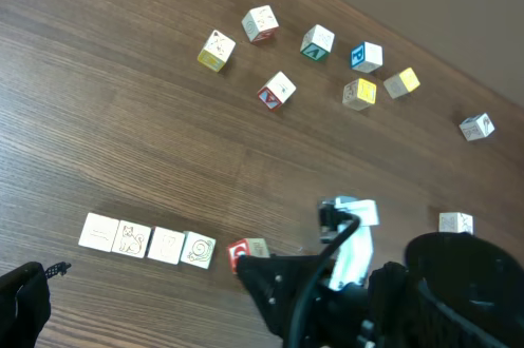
Starting from the centre of the picture, which direction leads away from the yellow cube at (359, 91), right or left? left
Taking min over x of the image's centre point and the yellow cube at (359, 91), which would be picked, the object or the centre? the centre
Would an arrow drawn from the gripper pointing away from the green-marked cube at (317, 41) aim to the right or left? left
